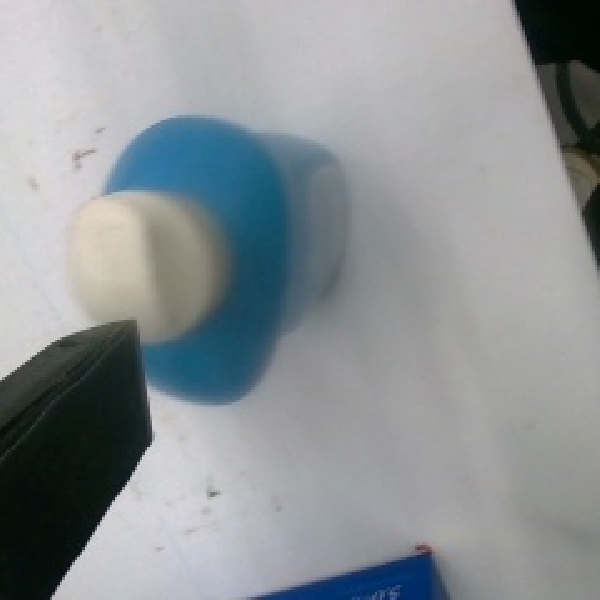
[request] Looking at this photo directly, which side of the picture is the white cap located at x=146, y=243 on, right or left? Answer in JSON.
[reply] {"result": "left"}
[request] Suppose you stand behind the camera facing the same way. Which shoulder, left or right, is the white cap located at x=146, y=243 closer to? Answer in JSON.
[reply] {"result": "left"}
